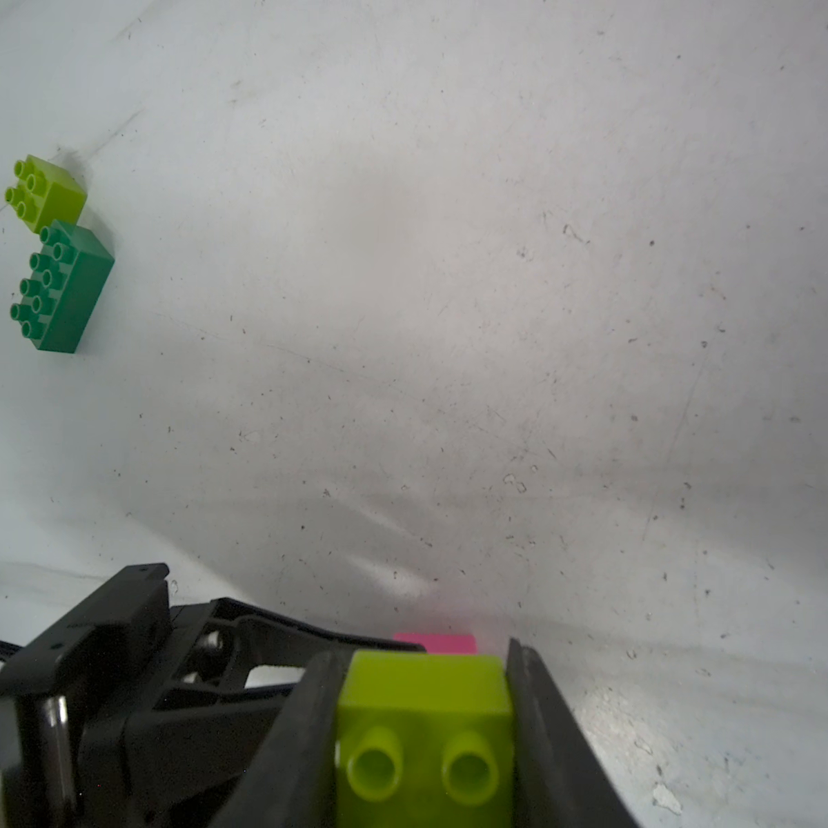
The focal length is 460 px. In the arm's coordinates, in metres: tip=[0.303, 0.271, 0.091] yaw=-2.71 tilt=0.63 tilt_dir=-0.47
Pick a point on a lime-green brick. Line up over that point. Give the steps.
Lime-green brick: at (424, 760)
Going straight down, the gripper lands at: (424, 679)
Error right in the image ≈ 0.009 m
Error up in the image ≈ -0.002 m
Image right, in the arm's axes = (cos(yaw), sin(yaw)) = (cos(-2.71), sin(-2.71)) = (-0.908, -0.418)
Image up, in the arm's axes = (-sin(yaw), cos(yaw)) = (0.418, -0.908)
Move = error right × image right + error up × image up = 0.009 × (-0.908, -0.418) + (-0.002) × (0.418, -0.908) = (-0.009, -0.002) m
Goal = tip + move = (0.303, 0.271) + (-0.009, -0.002) = (0.294, 0.269) m
Distance to move = √((-0.009)² + (-0.002)²) = 0.009 m
Lined up before the move (within 0.02 m)? 0.009 < 0.02, so yes
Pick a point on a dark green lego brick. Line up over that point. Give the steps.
Dark green lego brick: at (70, 265)
Going straight down, the gripper lands at: (424, 679)
Error right in the image ≈ -0.245 m
Error up in the image ≈ 0.127 m
Image right, in the arm's axes = (cos(yaw), sin(yaw)) = (cos(-2.71), sin(-2.71)) = (-0.908, -0.418)
Image up, in the arm's axes = (-sin(yaw), cos(yaw)) = (0.418, -0.908)
Move = error right × image right + error up × image up = -0.245 × (-0.908, -0.418) + 0.127 × (0.418, -0.908) = (0.276, -0.013) m
Goal = tip + move = (0.303, 0.271) + (0.276, -0.013) = (0.579, 0.258) m
Distance to move = √(0.276² + (-0.013)²) = 0.276 m
Lined up before the move (within 0.02 m)? 0.276 ≥ 0.02, so no
